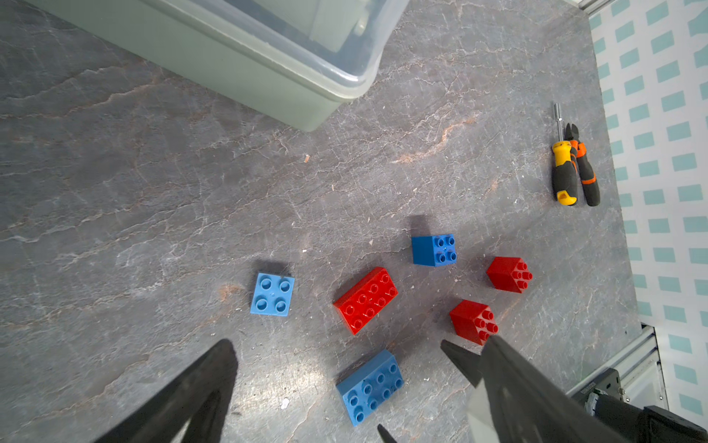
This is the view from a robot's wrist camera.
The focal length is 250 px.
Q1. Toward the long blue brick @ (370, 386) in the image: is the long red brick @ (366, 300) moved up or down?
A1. Down

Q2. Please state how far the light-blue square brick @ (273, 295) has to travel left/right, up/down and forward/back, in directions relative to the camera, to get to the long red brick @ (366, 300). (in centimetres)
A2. Right by 8.4 cm / down by 1.6 cm / forward by 3.8 cm

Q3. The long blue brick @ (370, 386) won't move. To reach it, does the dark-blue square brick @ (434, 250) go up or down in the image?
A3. Down

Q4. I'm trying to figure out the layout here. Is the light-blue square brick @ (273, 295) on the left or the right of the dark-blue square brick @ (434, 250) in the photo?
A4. Left

